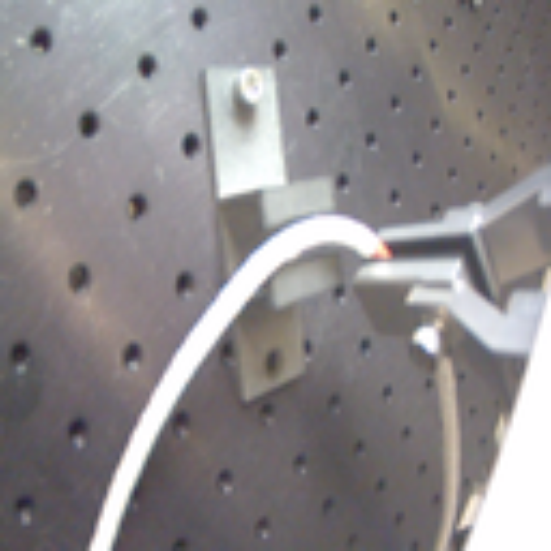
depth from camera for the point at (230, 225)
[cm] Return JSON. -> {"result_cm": 14.5}
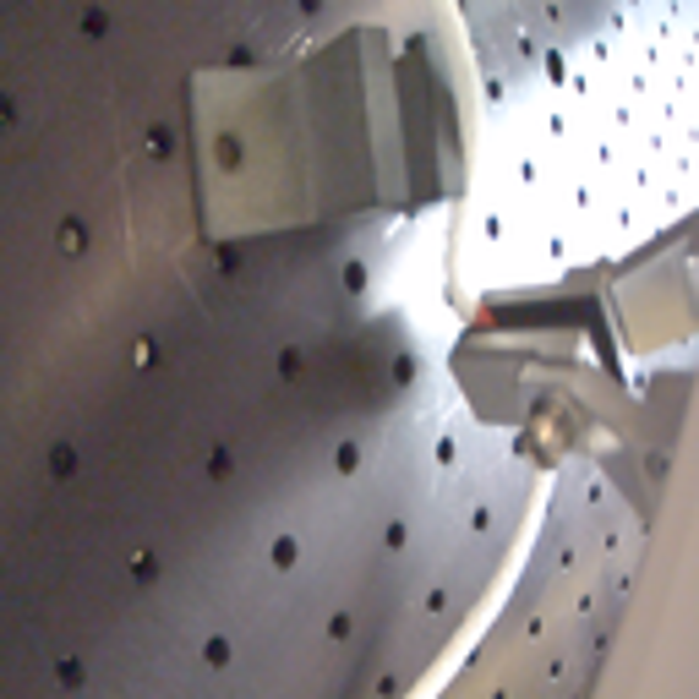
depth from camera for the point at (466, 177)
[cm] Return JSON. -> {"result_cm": 12.1}
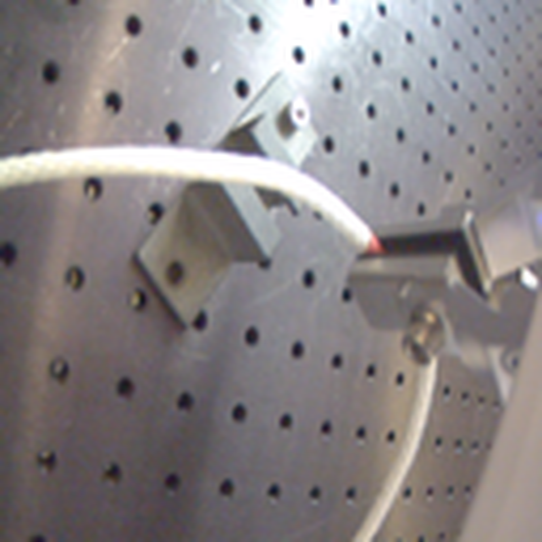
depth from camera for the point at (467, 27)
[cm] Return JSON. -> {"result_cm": 27.7}
